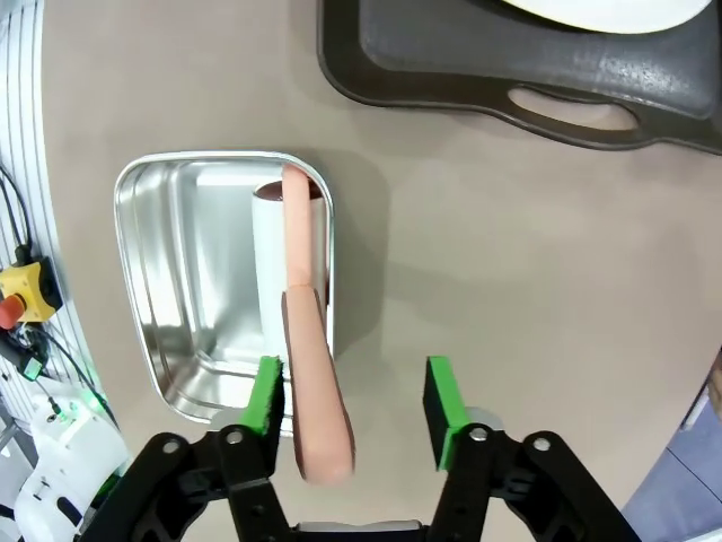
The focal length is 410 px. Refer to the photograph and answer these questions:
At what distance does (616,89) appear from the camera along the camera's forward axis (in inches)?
7.77

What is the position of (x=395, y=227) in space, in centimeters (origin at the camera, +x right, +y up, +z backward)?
(2.0, 3.1, -25.1)

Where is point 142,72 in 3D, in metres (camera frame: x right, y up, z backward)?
(-0.145, 0.135, -0.217)

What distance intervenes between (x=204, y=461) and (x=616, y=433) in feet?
1.218

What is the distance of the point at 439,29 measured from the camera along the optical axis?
0.196 meters

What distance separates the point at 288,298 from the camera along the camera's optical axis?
184 millimetres

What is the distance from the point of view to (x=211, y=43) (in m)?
0.209

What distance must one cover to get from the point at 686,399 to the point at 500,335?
0.231m

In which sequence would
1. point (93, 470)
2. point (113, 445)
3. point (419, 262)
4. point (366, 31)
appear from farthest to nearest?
point (113, 445) → point (93, 470) → point (419, 262) → point (366, 31)

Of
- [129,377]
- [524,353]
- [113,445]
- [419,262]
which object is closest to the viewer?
[419,262]

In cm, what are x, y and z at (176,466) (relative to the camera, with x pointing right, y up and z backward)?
(-4.6, -4.7, -8.6)

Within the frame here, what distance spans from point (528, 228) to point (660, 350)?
0.571ft

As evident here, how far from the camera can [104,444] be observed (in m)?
0.543

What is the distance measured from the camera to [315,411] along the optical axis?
4.84 inches

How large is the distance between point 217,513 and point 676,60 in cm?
61.4

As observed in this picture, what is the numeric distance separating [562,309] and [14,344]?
29.25 inches

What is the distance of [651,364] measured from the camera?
0.280 metres

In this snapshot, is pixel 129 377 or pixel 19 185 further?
pixel 19 185

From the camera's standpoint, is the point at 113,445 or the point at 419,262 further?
the point at 113,445

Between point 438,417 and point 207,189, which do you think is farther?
point 207,189

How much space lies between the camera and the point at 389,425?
322 millimetres

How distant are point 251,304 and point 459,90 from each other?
19.5 cm

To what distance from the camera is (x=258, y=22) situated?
203 mm
